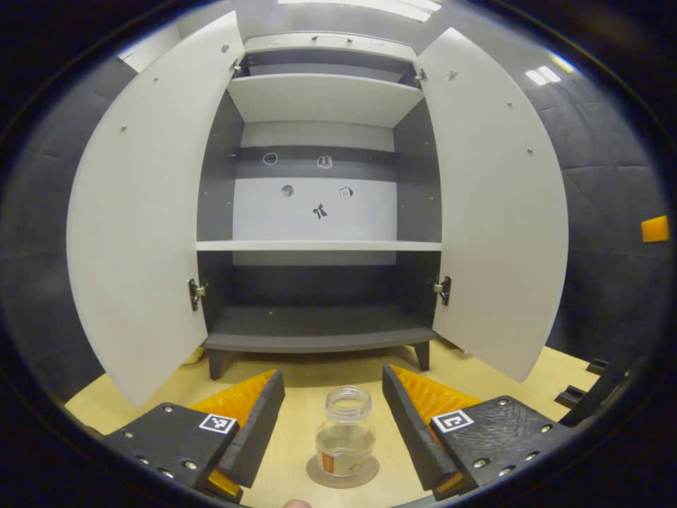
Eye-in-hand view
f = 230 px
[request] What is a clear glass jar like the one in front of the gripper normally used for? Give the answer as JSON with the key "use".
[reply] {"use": "storing food or other small items"}
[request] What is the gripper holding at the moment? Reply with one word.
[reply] Nothing
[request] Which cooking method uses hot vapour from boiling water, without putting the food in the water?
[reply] Steaming
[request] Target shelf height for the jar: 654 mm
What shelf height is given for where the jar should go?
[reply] The jar should go at a shelf height of 654 mm.
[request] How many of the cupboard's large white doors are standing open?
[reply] Two of the large white doors are open.
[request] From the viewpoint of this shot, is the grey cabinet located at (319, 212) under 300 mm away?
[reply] No
